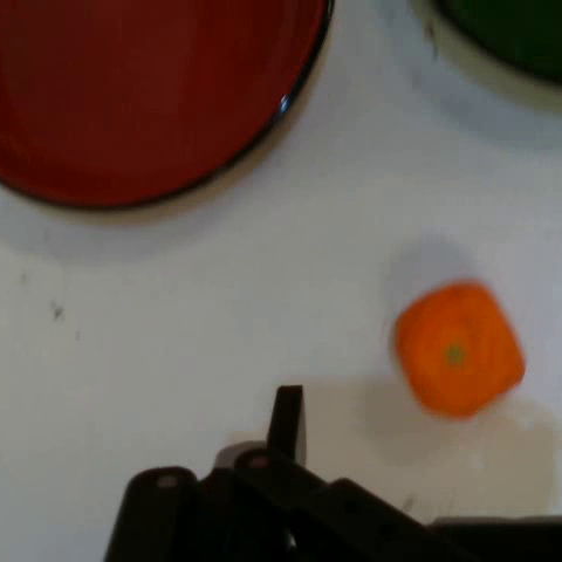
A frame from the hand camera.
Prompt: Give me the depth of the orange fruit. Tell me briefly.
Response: 32.2 cm.

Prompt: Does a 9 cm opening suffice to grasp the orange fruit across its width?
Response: Yes

